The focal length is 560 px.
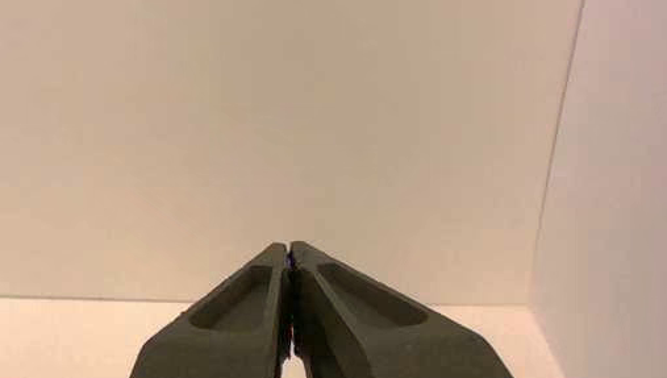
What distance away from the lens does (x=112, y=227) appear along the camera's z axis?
1.987 feet

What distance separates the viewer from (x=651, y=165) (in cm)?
48.3

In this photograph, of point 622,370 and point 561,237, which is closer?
point 622,370

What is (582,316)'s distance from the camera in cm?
58.3

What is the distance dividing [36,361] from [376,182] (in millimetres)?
423

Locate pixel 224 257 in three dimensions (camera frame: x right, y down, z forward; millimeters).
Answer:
(-125, 78, 628)

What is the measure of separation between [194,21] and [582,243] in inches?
16.82

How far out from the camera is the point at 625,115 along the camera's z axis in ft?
1.67

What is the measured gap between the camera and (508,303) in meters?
0.69

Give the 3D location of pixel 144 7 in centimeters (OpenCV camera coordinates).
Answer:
(-17.6, -16.9, 49.6)

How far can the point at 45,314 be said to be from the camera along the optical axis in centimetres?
65.4

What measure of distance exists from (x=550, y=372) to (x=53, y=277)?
564 millimetres

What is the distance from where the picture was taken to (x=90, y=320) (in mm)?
647

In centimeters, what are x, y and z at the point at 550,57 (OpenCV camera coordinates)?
(20.2, -12.5, 55.5)

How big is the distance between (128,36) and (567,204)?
46.3 centimetres

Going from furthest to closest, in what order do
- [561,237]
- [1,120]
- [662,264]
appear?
[561,237] → [1,120] → [662,264]

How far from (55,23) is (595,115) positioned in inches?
20.16

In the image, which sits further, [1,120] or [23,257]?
[23,257]

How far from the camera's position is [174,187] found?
583 mm

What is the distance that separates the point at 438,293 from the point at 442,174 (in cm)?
15.1

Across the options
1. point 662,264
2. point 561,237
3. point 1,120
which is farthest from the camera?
point 561,237

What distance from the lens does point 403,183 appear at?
1.963ft

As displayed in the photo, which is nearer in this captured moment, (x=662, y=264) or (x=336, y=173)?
(x=662, y=264)
